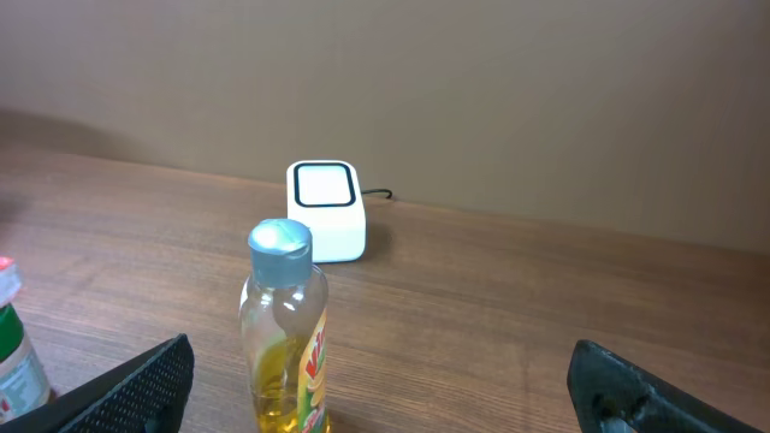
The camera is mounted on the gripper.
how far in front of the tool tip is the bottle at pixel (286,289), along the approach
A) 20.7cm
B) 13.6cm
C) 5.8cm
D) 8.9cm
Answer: D) 8.9cm
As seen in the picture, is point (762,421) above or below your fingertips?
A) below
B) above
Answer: A) below
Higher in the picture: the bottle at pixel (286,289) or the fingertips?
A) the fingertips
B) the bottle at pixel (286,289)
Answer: B) the bottle at pixel (286,289)
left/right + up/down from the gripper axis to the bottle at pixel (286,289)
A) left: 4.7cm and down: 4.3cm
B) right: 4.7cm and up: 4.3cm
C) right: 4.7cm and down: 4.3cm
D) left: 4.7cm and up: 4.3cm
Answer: A) left: 4.7cm and down: 4.3cm
